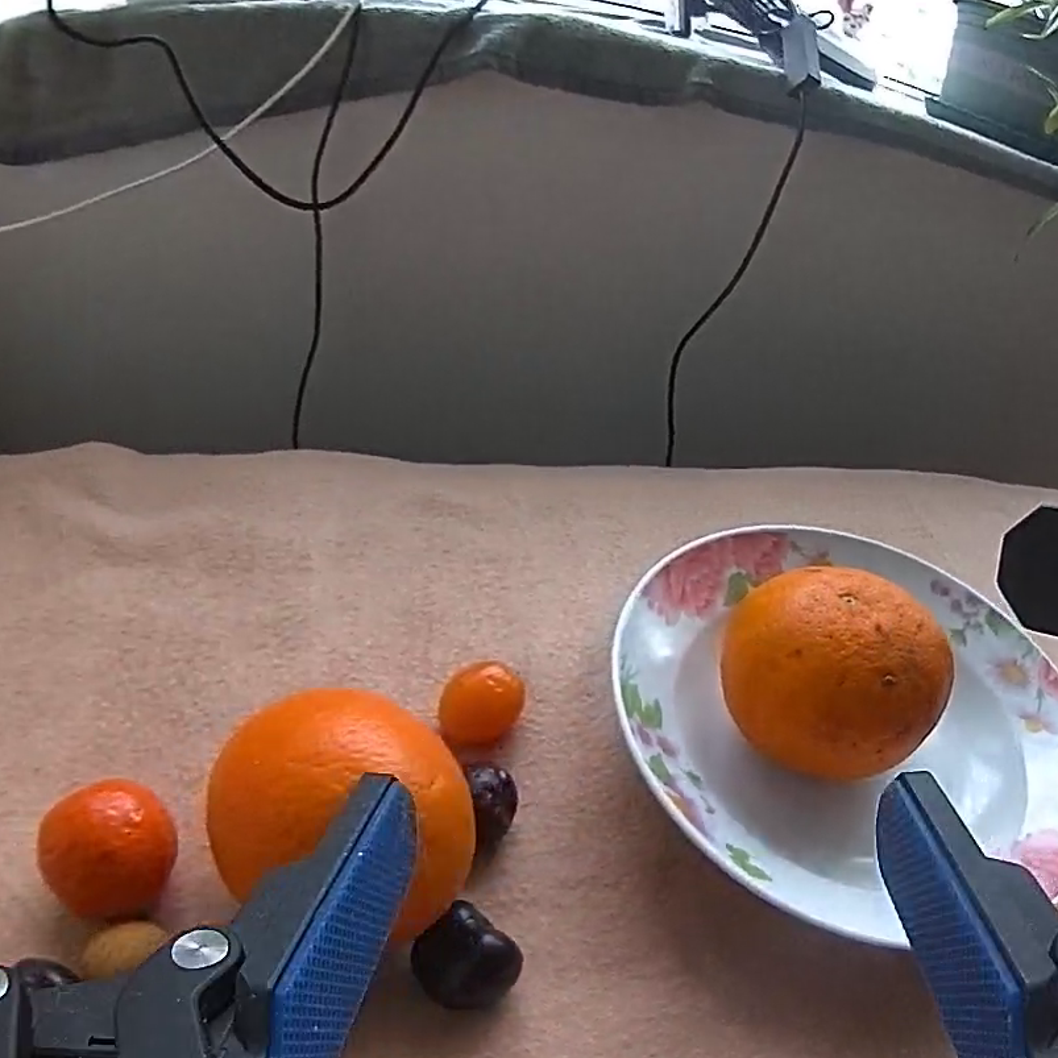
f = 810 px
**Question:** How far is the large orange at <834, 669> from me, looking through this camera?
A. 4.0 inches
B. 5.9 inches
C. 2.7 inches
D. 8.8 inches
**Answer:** D

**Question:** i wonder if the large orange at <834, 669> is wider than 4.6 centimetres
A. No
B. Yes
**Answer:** B

